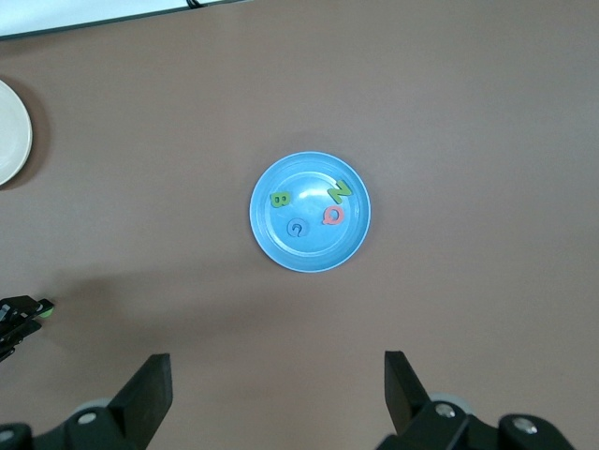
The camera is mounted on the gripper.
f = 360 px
Is the surface at [193, 54] more in the foreground than the surface at [80, 417]? Reply YES or NO. Answer: NO.
the depth at the surface at [15, 37]? Answer: 612 mm.
Is the separation between the blue plate @ [309, 254] and the camera under 1000 mm? Reply YES or NO. Answer: YES.
how far is it the blue plate @ [309, 254] to the surface at [456, 233] Answer: 253 mm.
